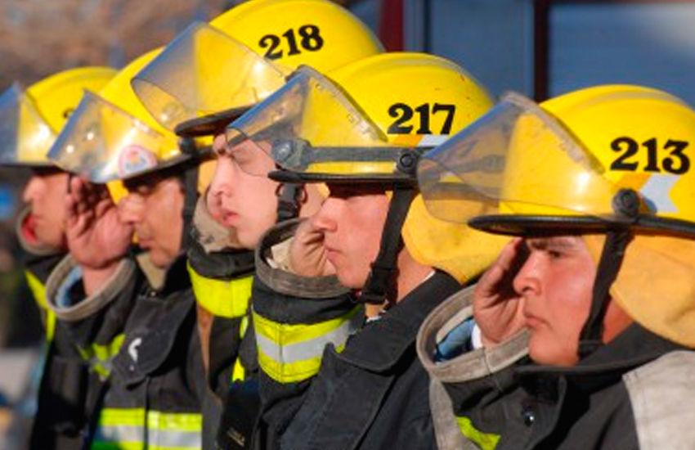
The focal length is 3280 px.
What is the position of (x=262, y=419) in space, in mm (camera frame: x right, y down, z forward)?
(-209, 480, 8100)

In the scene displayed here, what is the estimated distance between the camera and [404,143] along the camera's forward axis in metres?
7.45

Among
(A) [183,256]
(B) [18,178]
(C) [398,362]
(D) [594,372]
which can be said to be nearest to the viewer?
(D) [594,372]

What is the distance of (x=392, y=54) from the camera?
7.85 m

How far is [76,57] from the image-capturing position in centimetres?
3183

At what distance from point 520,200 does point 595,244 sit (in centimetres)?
20

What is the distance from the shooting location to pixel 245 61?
28.7ft

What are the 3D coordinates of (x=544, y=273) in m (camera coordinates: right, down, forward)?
(0.37, 0.09, 6.20)

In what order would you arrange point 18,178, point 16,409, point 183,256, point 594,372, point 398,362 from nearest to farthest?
point 594,372
point 398,362
point 183,256
point 16,409
point 18,178

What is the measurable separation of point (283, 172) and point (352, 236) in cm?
28

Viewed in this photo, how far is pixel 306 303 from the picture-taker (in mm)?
7920

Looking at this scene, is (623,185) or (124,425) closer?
(623,185)

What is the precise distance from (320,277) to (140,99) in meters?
1.59

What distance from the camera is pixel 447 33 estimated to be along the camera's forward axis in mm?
13196

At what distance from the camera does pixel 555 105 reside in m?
6.43

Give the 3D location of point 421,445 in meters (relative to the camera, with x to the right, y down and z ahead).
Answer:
(0.16, 0.46, 6.88)

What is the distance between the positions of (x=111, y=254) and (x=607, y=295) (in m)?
5.73

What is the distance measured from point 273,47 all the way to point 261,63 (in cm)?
9

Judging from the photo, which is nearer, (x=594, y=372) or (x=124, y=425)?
(x=594, y=372)

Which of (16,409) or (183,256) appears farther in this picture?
(16,409)

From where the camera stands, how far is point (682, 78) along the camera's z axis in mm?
12582

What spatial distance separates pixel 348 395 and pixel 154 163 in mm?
3224

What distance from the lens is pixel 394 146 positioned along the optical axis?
7.41 meters
